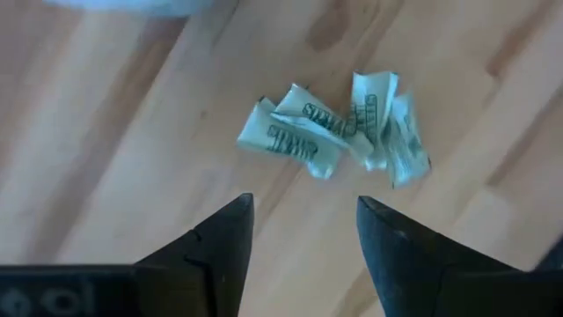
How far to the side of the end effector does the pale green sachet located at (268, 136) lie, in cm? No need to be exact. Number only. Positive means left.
2
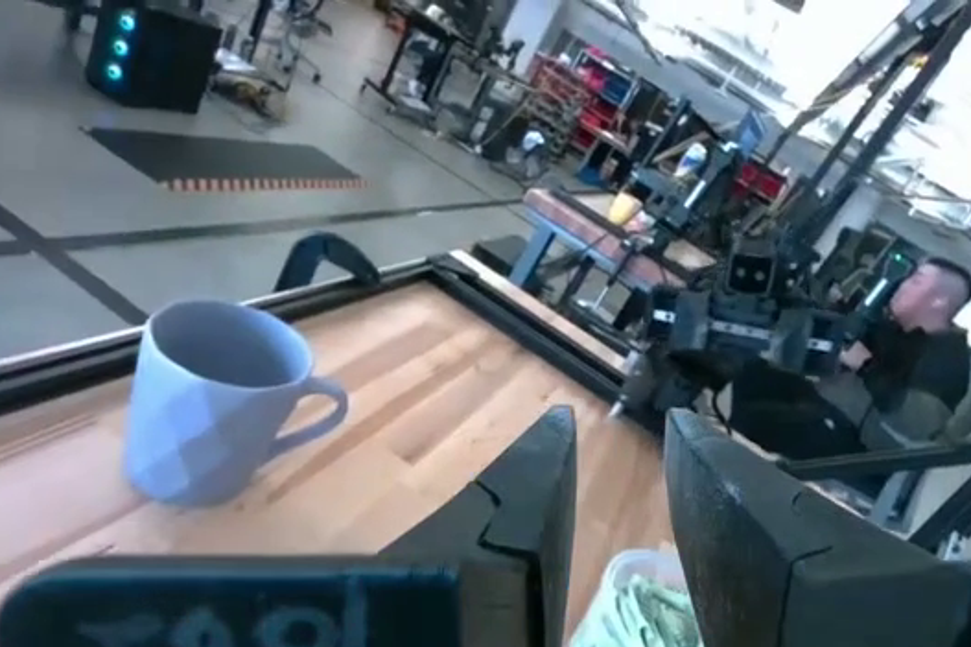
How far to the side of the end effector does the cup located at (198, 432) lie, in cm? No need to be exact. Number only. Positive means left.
22
